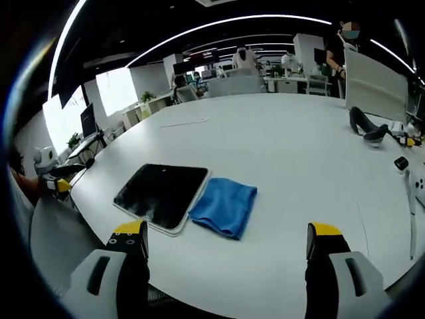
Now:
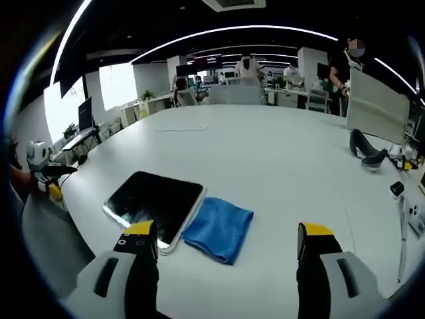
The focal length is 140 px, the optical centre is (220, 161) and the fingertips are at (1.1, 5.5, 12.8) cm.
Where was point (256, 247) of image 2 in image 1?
[262, 221]
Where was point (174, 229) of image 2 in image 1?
[181, 212]
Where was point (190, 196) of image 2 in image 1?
[196, 180]
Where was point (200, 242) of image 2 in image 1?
[207, 219]
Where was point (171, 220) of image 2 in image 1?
[178, 204]
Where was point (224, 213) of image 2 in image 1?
[228, 191]
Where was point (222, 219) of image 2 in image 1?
[226, 196]
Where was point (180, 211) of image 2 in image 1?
[186, 194]
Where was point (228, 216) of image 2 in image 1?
[232, 193]
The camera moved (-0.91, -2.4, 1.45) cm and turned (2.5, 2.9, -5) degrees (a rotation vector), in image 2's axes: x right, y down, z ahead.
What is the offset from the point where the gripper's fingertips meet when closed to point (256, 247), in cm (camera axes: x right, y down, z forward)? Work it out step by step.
Same point in image 1: (262, 221)
Lens distortion: too large to triangulate
Estimated depth ≈ 17.4 cm
Right of the camera ≈ 5.4 cm
Down from the camera ≈ 12.7 cm
From the fingertips = (right, down, depth) - fingertips = (5.4, 12.7, 17.4) - (1.1, 5.5, 12.8) = (4.3, 7.2, 4.6) cm
Would the fingertips close on that exact spot? no
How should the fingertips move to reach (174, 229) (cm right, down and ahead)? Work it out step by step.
Same point in image 1: (181, 212)
Lens distortion: too large to triangulate
Estimated depth ≈ 20.4 cm
Right of the camera ≈ -7.6 cm
Down from the camera ≈ 11.3 cm
From the fingertips = (right, down, depth) - fingertips = (-7.6, 11.3, 20.4) - (1.1, 5.5, 12.8) = (-8.7, 5.8, 7.6) cm
Would the fingertips close on that exact spot? no
